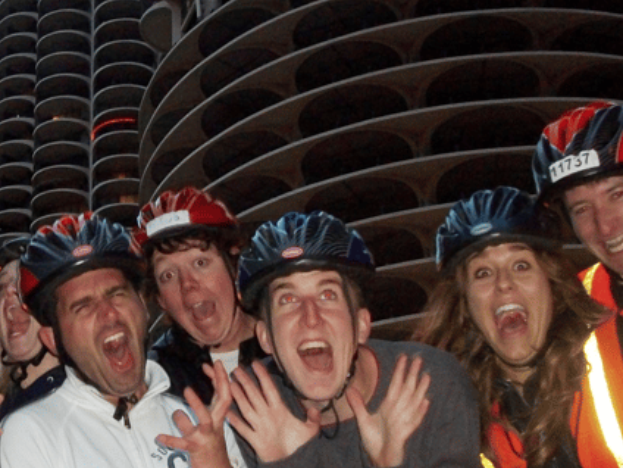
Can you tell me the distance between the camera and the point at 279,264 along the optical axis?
5244 millimetres

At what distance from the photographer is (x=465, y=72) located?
51.0 meters

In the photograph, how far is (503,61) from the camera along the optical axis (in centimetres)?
4994

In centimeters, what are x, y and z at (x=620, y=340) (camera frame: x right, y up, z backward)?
(170, -60, -505)

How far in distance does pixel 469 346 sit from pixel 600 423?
1094 mm

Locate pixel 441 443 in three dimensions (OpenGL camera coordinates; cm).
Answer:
(72, -119, -497)

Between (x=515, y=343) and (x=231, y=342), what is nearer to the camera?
(x=515, y=343)

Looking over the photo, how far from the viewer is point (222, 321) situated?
6838 mm

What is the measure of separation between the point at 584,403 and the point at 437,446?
0.81 metres

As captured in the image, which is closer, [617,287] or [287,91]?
[617,287]

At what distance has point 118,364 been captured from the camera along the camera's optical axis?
15.5ft

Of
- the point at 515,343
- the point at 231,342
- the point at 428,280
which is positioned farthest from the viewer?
the point at 428,280

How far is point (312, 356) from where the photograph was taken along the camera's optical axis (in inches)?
202

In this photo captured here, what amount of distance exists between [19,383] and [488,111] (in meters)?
46.0

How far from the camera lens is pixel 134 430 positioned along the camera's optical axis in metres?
4.64

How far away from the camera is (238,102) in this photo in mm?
55016

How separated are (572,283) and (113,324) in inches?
109

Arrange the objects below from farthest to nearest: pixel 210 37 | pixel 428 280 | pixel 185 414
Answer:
pixel 210 37 > pixel 428 280 > pixel 185 414

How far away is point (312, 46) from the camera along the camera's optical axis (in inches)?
2066

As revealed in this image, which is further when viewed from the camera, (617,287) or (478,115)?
(478,115)

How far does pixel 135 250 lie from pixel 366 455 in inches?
73.1

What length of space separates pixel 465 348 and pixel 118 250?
2.29 meters

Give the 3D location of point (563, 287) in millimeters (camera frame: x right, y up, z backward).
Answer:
(1505, -330, -5456)
